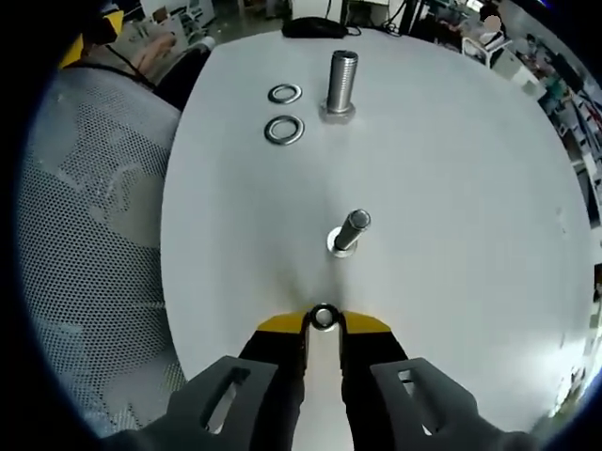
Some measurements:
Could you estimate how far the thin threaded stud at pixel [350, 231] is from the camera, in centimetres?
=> 8.4
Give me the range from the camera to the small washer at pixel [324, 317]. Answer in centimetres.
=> 12.1
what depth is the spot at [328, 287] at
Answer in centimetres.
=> 12.9
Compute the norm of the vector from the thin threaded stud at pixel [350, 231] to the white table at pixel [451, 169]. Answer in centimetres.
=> 14.9
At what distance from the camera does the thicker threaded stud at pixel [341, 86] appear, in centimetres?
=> 12.5
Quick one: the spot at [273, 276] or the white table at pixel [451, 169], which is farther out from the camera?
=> white table at pixel [451, 169]
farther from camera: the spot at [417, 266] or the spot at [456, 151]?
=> spot at [456, 151]
